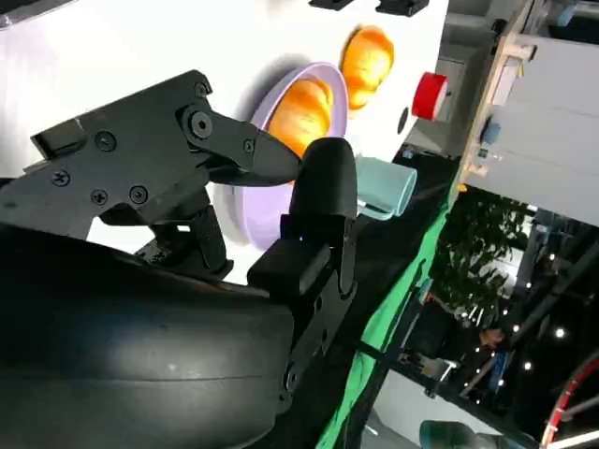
The camera's distance to point (404, 46) comes out to 60.5 centimetres.
The camera's distance to point (527, 108) comes out to 201.8 centimetres.
As far as I can tell, point (152, 38) is 21.0 centimetres from the camera.
Of point (382, 125) and point (441, 204), the one in front from the camera's view is point (382, 125).
distance from point (146, 49) to point (118, 76) is roughly 2.4 centimetres
The camera sees point (118, 76) at a depth of 20.2 centimetres.
The camera sees point (146, 49) at a depth of 20.9 centimetres.
